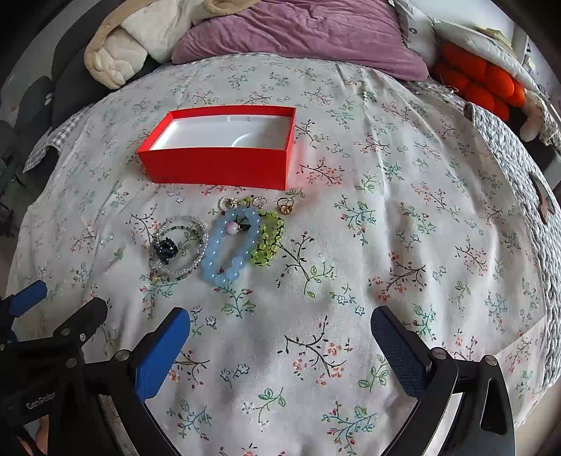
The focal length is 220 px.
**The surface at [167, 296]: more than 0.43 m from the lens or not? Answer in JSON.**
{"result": false}

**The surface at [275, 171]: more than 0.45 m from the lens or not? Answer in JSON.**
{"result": false}

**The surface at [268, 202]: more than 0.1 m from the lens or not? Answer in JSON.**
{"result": true}

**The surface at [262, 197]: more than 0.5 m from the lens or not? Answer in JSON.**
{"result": false}

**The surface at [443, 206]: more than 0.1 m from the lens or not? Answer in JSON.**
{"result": true}

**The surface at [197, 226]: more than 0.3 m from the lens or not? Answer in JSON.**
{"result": false}

